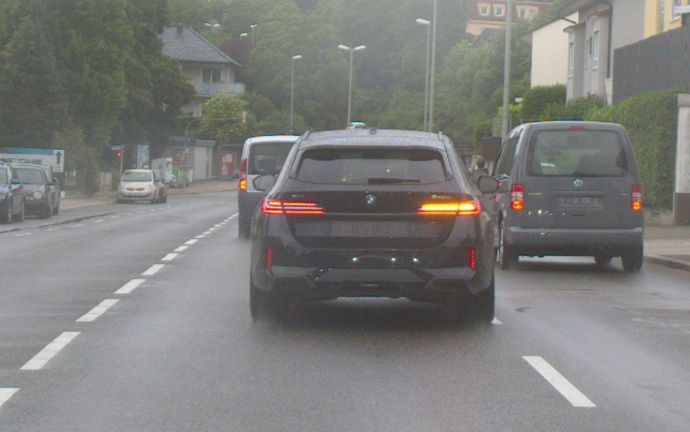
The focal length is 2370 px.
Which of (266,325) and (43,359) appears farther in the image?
(266,325)

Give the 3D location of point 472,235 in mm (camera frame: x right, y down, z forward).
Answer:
(924, 138, 17195)

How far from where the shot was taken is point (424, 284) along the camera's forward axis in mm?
17105

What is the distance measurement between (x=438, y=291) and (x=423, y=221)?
507mm

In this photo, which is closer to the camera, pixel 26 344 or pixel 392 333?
pixel 26 344

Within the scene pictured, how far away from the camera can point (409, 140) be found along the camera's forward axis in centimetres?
1727

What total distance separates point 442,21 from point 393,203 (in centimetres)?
136

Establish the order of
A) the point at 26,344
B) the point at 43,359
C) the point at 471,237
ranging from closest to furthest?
the point at 43,359
the point at 26,344
the point at 471,237

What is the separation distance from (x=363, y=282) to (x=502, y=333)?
1.09m

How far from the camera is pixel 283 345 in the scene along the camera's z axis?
56.3 feet

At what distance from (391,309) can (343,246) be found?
1.89 ft

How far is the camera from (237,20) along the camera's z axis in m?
17.3

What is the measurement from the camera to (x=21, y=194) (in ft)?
183

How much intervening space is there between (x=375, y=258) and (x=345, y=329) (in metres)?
0.69

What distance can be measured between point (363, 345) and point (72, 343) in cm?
227

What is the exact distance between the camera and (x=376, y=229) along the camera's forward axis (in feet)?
56.4

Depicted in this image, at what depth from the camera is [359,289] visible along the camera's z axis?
677 inches

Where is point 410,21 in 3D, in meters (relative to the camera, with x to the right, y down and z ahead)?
(0.47, -1.39, 17.03)

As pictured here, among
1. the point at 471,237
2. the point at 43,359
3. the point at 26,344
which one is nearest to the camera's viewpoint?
the point at 43,359

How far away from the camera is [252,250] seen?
17206 mm

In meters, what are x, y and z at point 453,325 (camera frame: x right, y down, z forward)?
(0.84, 0.83, 18.24)

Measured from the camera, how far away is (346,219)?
675 inches
